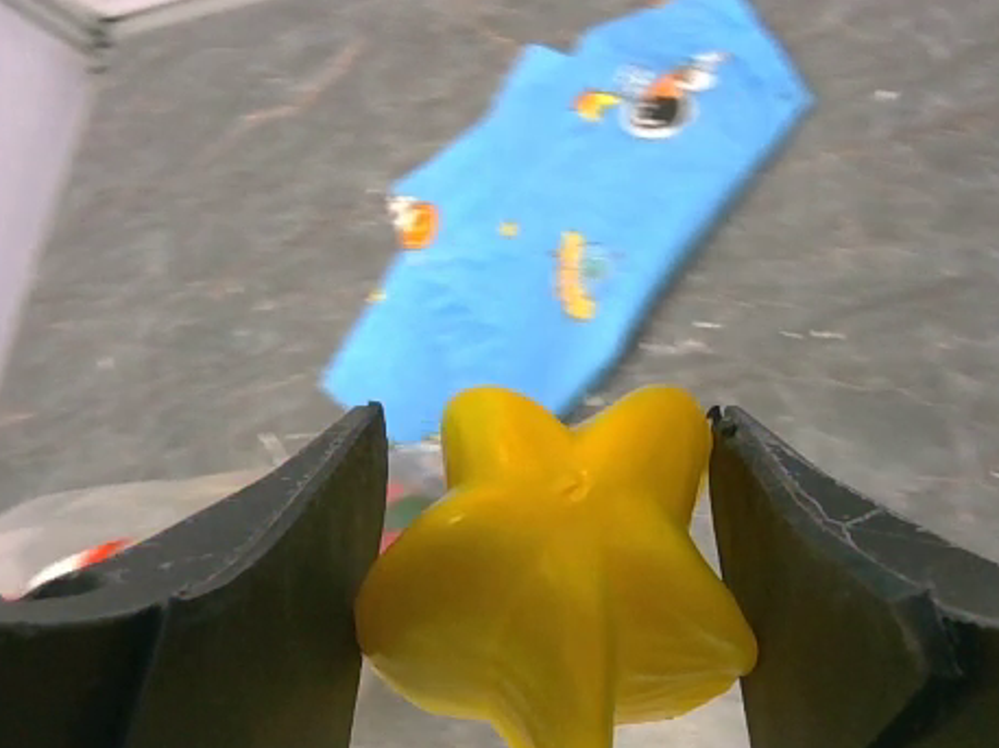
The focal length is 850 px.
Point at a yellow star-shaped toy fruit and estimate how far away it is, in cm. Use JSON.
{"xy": [548, 607], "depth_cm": 10.6}
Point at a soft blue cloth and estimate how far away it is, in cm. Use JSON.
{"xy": [635, 177], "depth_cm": 47.0}
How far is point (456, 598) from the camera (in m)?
0.108
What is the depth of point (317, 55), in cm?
66.8
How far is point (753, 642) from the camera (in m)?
0.113
